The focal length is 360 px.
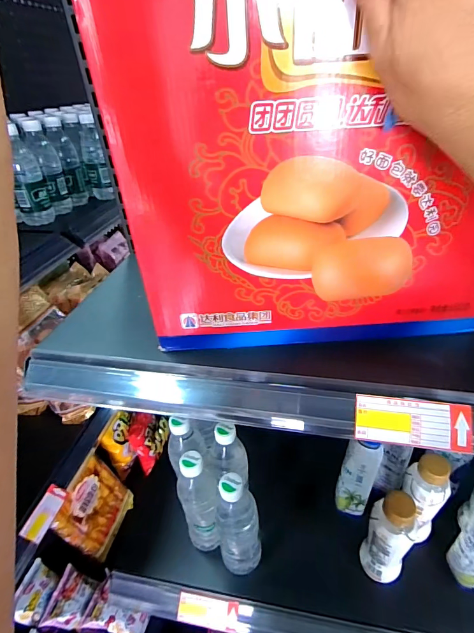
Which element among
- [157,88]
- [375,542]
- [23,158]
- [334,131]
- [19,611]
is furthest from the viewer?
[19,611]

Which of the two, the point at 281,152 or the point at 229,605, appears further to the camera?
the point at 229,605

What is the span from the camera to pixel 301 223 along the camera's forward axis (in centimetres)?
29.5

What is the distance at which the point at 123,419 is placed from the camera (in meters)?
1.282

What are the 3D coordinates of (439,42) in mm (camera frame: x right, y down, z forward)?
(107, -145, 185)

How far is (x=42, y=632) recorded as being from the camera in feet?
3.024

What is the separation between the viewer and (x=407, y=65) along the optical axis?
197 millimetres

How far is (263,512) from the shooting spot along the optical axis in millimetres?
733

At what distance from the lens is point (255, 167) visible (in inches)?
10.67

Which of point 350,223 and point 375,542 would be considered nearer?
point 350,223

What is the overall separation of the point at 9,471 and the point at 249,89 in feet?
0.835

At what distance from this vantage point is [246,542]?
514 millimetres

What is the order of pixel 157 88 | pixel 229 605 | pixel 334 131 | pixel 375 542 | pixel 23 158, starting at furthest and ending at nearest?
pixel 23 158 > pixel 229 605 > pixel 375 542 > pixel 157 88 > pixel 334 131

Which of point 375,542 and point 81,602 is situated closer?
point 375,542

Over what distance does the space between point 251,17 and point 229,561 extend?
2.117 ft

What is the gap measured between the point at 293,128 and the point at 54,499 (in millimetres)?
743

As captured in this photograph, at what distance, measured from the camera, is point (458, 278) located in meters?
0.328

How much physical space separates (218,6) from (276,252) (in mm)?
168

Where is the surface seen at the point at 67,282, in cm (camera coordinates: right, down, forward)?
(-42.7, -8.5, 92.3)

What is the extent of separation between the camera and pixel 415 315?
352 mm

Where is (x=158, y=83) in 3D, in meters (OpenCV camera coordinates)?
(-0.062, -0.185, 0.285)

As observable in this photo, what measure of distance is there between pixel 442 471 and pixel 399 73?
49.3cm

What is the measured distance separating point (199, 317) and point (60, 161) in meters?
0.601
